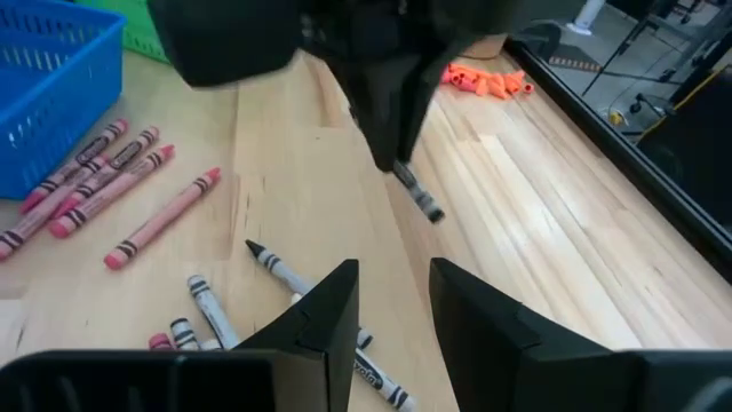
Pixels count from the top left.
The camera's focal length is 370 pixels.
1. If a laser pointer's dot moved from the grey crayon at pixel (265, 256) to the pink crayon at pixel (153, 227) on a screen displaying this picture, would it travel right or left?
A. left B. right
A
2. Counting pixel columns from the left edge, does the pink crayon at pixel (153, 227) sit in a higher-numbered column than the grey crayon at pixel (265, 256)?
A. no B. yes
A
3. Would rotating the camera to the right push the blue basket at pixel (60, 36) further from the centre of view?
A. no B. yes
B
